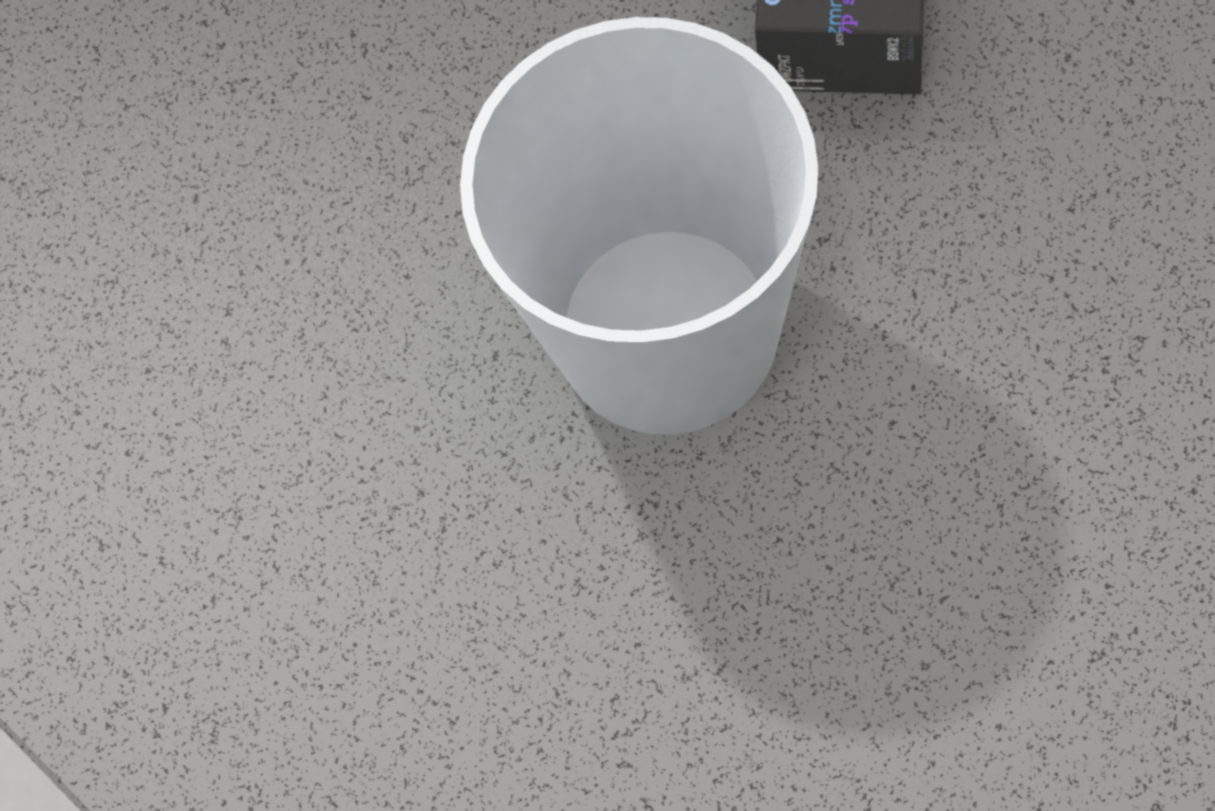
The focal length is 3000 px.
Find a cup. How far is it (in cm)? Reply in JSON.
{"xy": [645, 214], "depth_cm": 85.2}
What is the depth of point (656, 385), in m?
0.787
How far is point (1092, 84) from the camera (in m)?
0.870
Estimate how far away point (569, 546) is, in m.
0.834
